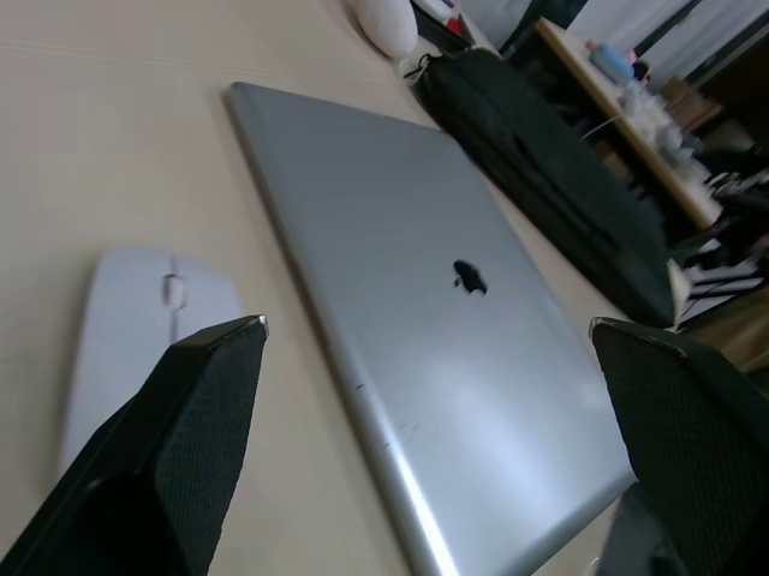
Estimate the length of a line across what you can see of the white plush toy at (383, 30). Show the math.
Actual span ≈ 5.6 cm
Edges: (363, 30), (416, 30)
Span in pixels = 416 − 363 = 53 px
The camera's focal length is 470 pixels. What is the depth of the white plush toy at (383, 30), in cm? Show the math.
Depth = focal length × actual span ÷ span in pixels = 470 × 5.6 ÷ 53 = 49.7 cm
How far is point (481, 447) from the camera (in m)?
0.226
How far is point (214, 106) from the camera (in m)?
0.277
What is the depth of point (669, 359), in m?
0.076
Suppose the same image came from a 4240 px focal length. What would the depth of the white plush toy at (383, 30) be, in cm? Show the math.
Depth = focal length × actual span ÷ span in pixels = 4240 × 5.6 ÷ 53 = 448.0 cm
